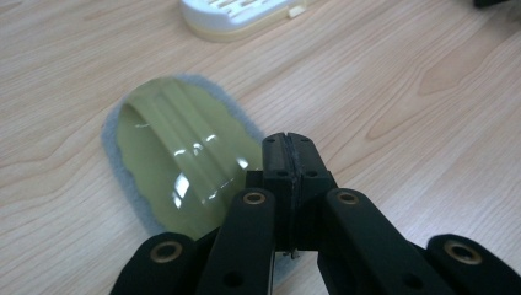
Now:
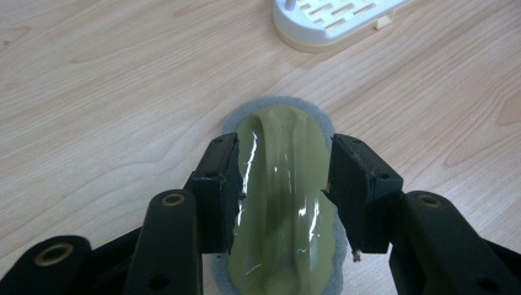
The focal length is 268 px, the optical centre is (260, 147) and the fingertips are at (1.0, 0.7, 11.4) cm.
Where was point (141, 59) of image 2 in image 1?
[43, 60]
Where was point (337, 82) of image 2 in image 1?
[249, 67]
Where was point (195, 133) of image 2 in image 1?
[92, 126]
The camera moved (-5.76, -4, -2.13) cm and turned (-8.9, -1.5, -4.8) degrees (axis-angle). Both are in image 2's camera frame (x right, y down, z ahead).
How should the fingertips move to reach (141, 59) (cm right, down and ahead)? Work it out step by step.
In image 1: (43, 60)
Lens distortion: small
Without the rotation = (43, 60) rotated by (8.9, 1.5, 4.8) degrees = (50, -5)
Disparity in x = 50 − 141 = -91 px
Pixels from centre = 50 − 260 = -210 px
Depth = (focal length × move right − pixels from centre × move ahead) ÷ disparity = (268 × (-5.76) − (-210) × (-2.13)) ÷ (-91) = (-1543.68 − 447.3) ÷ (-91) = -1990.98 ÷ (-91) = 21.9 cm
Right of the camera = (x − centre x) × depth ÷ focal length = (141 − 260) × 21.9 ÷ 268 = -9.7 cm
Down from the camera = (y − centre y) × depth ÷ focal length = (59 − 147) × 21.9 ÷ 268 = -7.2 cm
From the fingertips = (right, down, depth) − fingertips = (-9.7, -7.2, 21.9) − (1.0, 0.7, 11.4) = (-10.7, -7.9, 10.5) cm
Between the fingers? no
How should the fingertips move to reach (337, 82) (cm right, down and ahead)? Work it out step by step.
In image 1: (249, 67)
Lens distortion: small
Without the rotation = (249, 67) rotated by (8.9, 1.5, 4.8) degrees = (265, 19)
Disparity in x = 265 − 337 = -72 px
Pixels from centre = 265 − 260 = 5 px
Depth = (focal length × move right − pixels from centre × move ahead) ÷ disparity = (268 × (-5.76) − 5 × (-2.13)) ÷ (-72) = (-1543.68 − (-10.65)) ÷ (-72) = -1533.03 ÷ (-72) = 21.3 cm
Right of the camera = (x − centre x) × depth ÷ focal length = (337 − 260) × 21.3 ÷ 268 = 6.1 cm
Down from the camera = (y − centre y) × depth ÷ focal length = (82 − 147) × 21.3 ÷ 268 = -5.2 cm
From the fingertips = (right, down, depth) − fingertips = (6.1, -5.2, 21.3) − (1.0, 0.7, 11.4) = (5.1, -5.9, 9.9) cm
Between the fingers? no
